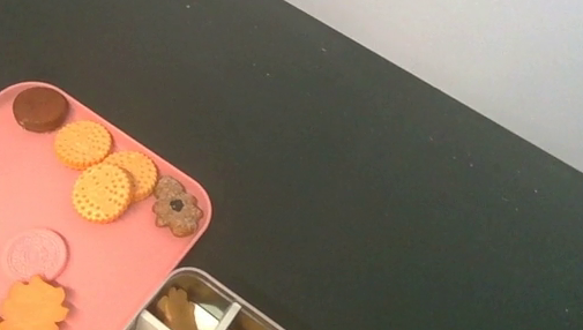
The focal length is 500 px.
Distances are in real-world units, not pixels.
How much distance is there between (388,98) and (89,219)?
0.358m

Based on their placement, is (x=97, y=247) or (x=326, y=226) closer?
(x=97, y=247)

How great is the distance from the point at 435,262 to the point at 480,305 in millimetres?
48

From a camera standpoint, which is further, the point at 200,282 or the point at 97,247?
the point at 97,247

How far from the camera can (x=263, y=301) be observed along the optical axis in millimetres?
390

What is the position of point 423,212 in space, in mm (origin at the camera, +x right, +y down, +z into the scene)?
(122, 44, 494)

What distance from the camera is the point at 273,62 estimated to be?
56.0cm

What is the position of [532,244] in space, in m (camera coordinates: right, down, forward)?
(0.228, 0.074, 0.514)

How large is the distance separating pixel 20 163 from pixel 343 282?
282mm

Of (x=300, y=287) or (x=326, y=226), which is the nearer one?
(x=300, y=287)

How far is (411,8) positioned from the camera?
0.589 meters

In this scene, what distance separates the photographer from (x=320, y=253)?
43.1 centimetres

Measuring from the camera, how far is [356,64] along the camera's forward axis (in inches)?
23.75

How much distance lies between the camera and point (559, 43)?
544 millimetres

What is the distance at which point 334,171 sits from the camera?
0.490m

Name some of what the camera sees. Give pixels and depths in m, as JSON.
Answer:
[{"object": "divided box", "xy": [208, 293], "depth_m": 0.344}]

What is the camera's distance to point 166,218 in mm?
391

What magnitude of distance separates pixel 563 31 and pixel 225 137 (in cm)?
36.2
